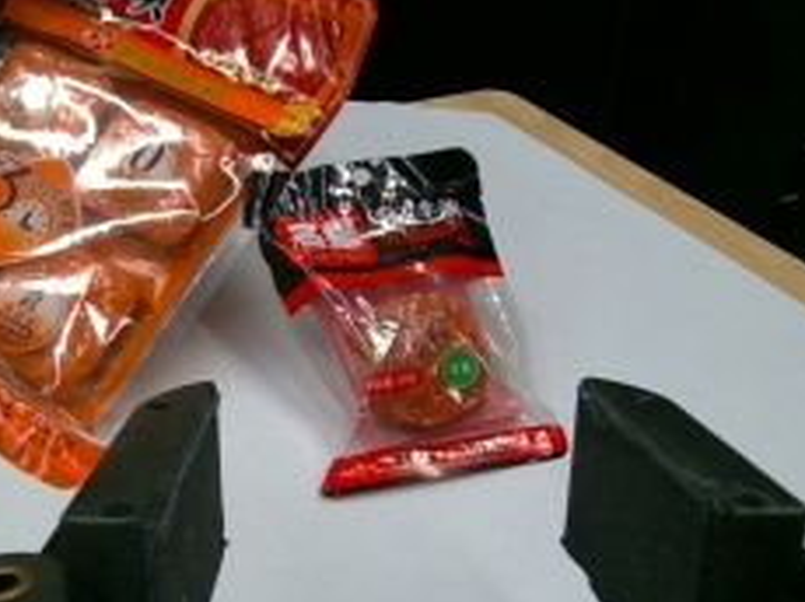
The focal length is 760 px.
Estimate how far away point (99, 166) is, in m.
0.339
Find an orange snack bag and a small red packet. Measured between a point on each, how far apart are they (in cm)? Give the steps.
Orange snack bag: at (36, 229), depth ≈ 33.5 cm
Small red packet: at (407, 327), depth ≈ 32.4 cm
Gap across the image ≈ 16.8 cm
Depth gap = 33.5 - 32.4 = 1.1 cm
Straight-line distance = sqrt(gap across the image^2 + depth gap^2) = sqrt(16.8^2 + 1.1^2) = 16.8 cm
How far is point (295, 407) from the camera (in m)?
0.338
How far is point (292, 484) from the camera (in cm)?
30.6
